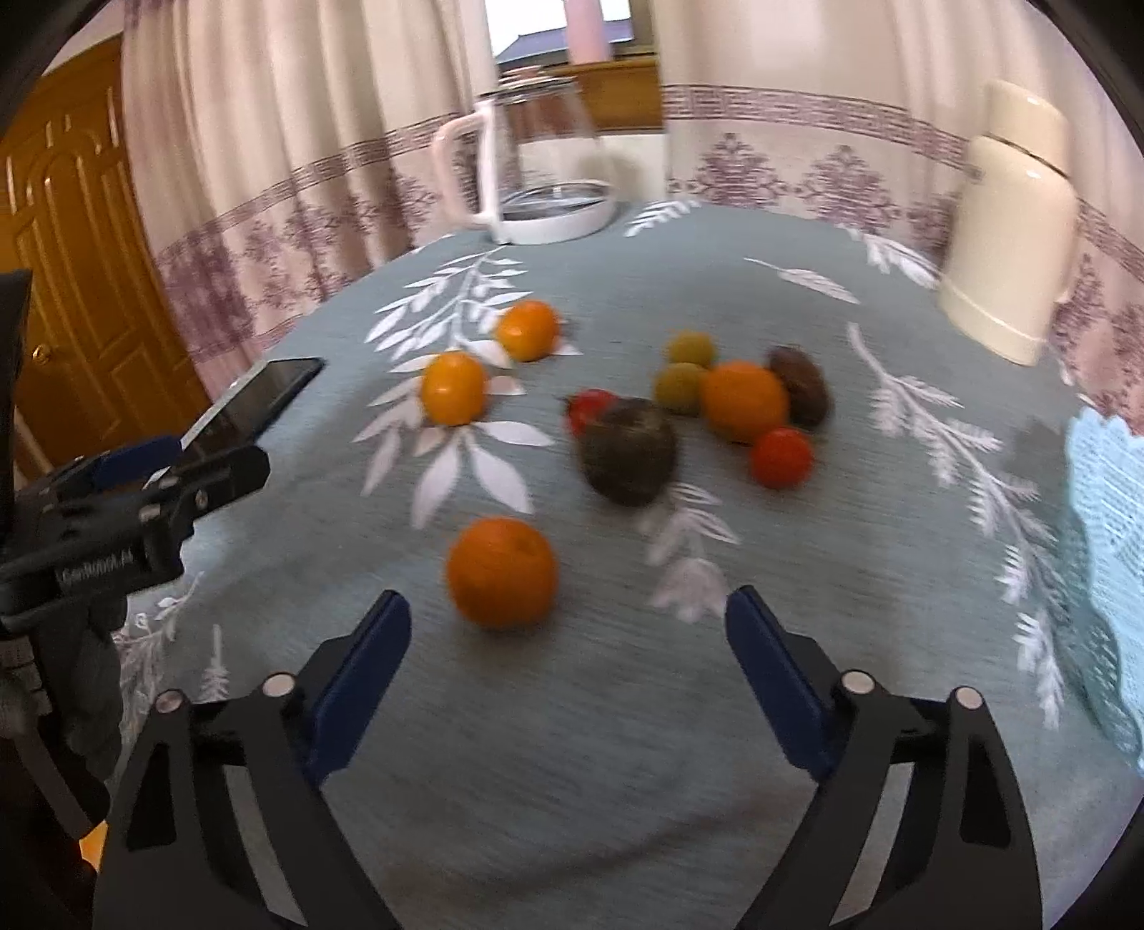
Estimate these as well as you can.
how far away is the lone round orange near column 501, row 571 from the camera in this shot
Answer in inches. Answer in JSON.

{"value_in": 5.4}

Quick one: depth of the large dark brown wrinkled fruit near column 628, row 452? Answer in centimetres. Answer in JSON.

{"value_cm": 16.7}

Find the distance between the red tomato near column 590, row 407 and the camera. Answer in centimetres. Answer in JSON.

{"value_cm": 19.4}

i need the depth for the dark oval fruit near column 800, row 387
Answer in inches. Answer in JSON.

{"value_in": 7.1}

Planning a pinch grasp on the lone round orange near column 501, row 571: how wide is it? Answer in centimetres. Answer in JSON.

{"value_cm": 3.8}

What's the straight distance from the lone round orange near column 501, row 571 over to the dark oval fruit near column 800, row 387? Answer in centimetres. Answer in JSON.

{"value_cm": 15.2}

